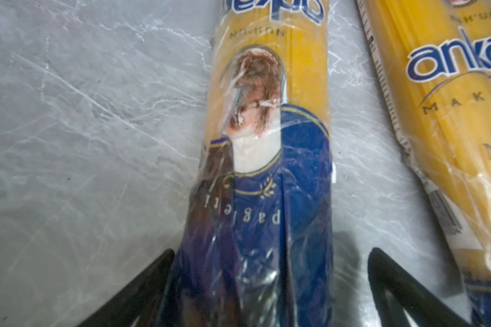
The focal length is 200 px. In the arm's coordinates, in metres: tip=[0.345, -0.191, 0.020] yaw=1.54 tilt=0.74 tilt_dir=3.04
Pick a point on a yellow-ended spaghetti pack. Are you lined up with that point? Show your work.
Yellow-ended spaghetti pack: pixel (478, 127)
Going straight down, the gripper lands at: (272, 261)
Gap right in the image ≈ 0.091 m
Gap up in the image ≈ 0.055 m
Image right, in the arm's axes = (cos(yaw), sin(yaw)) = (cos(1.54), sin(1.54)) = (0.031, 1.000)
Image up, in the arm's axes = (-sin(yaw), cos(yaw)) = (-1.000, 0.031)
Move = gap right · image right + gap up · image up = 0.091 · (0.031, 1.000) + 0.055 · (-1.000, 0.031) = (-0.052, 0.093) m
Goal = tip + move = (0.345, -0.191) + (-0.052, 0.093) = (0.293, -0.098) m
Length of the move = √((-0.052)² + 0.093²) = 0.107 m
Lined up (within 0.02 m)? 0.107 ≥ 0.02, so no
